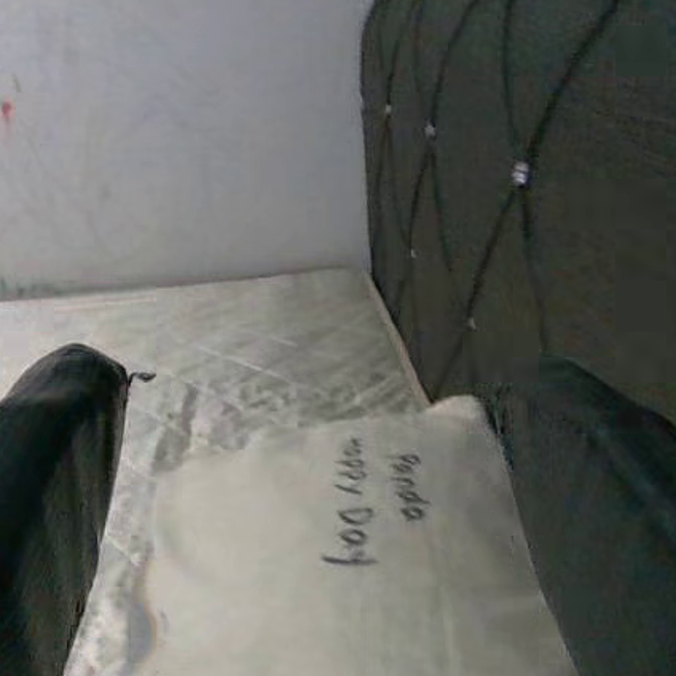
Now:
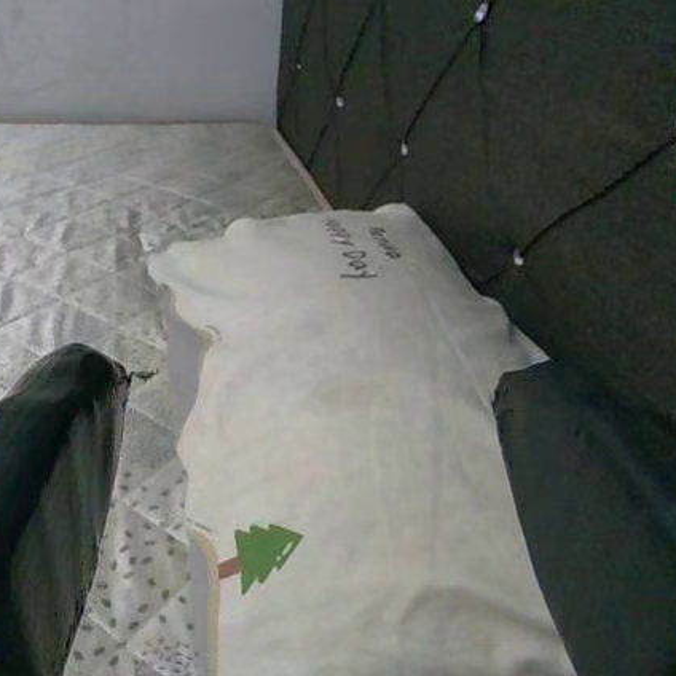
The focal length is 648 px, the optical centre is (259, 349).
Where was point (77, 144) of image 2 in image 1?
[159, 310]
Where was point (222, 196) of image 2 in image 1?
[292, 366]
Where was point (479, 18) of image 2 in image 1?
[518, 180]
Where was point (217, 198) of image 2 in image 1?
[286, 368]
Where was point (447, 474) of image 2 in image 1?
out of view
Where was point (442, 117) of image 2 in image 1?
[497, 296]
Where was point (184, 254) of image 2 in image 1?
[185, 481]
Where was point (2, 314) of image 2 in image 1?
hidden
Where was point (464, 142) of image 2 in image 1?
[523, 334]
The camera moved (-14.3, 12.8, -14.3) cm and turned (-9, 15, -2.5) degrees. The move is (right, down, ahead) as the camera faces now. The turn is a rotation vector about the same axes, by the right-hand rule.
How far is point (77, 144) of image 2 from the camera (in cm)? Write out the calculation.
Match in image 1: (159, 310)
Lens distortion: small
Corrected for the turn = (159, 310) rotated by (9, -15, 2.5) degrees = (-27, 189)
Disparity in x = -27 − 77 = -104 px
Pixels from centre = -27 − 259 = -286 px
Depth = (focal length × move right − pixels from centre × move ahead) / disparity = (648 × (-14.3) − (-286) × (-14.3)) / (-104) = (-9266.4 − 4089.8) / (-104) = -13356.2 / (-104) = 128.4 cm
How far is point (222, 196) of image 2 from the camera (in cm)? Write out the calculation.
Match in image 1: (292, 366)
Lens distortion: small
Corrected for the turn = (292, 366) rotated by (9, -15, 2.5) degrees = (121, 260)
Disparity in x = 121 − 222 = -101 px
Pixels from centre = 121 − 259 = -138 px
Depth = (focal length × move right − pixels from centre × move ahead) / disparity = (648 × (-14.3) − (-138) × (-14.3)) / (-101) = (-9266.4 − 1973.4) / (-101) = -11239.8 / (-101) = 111.3 cm
